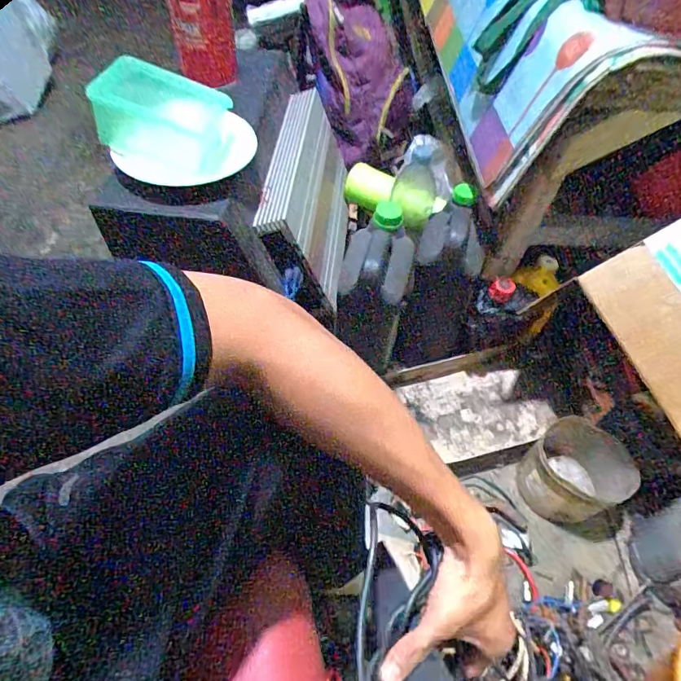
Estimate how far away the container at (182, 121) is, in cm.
67.4
